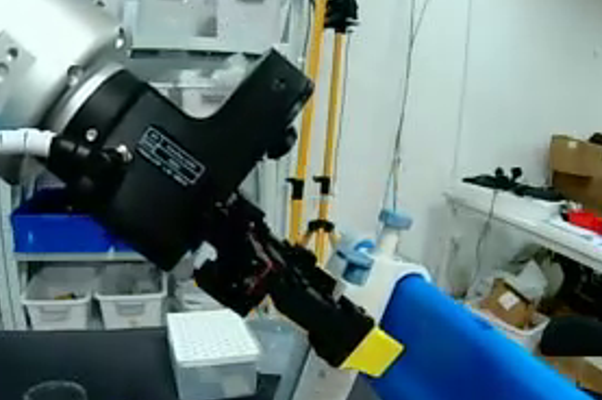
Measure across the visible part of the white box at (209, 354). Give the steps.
Actual size ≈ 10.7 cm
Opposite edges: (173, 359), (259, 349)
Size in the image = √((259 - 173)² + (359 - 349)²) = 87 px
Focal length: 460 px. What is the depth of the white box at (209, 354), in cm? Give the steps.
Distance = focal length · actual size / size in the image = 460 · 10.7 / 87 = 56.6 cm
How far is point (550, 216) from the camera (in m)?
1.915
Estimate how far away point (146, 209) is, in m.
0.187
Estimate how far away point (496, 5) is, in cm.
250.2
